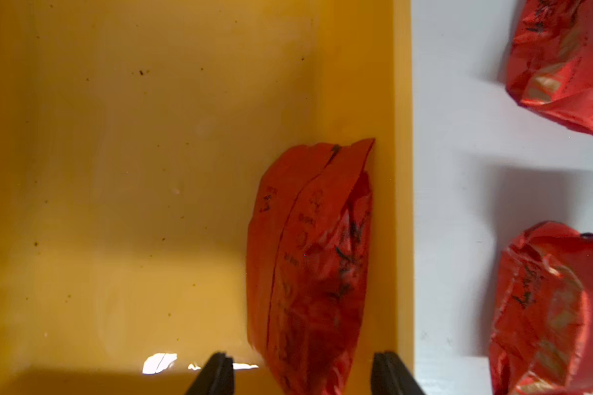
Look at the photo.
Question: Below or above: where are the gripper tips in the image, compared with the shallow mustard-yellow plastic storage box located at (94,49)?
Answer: Below.

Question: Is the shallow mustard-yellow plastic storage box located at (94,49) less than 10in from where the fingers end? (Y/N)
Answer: Y.

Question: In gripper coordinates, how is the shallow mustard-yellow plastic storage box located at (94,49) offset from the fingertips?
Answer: Left: 3.7in / up: 2.7in / forward: 3.7in.

